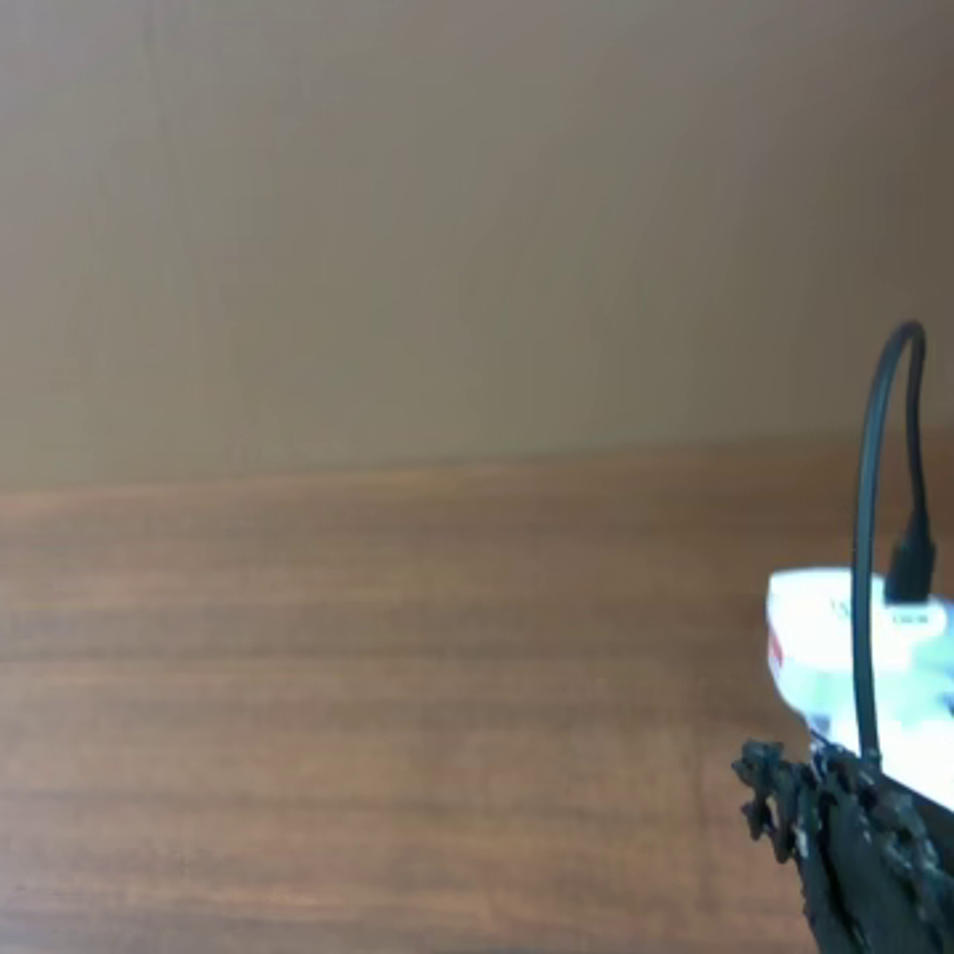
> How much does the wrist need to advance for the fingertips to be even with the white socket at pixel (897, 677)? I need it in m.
roughly 0.181 meters
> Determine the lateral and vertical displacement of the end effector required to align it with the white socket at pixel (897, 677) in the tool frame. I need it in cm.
right: 18.5 centimeters, then down: 12.5 centimeters
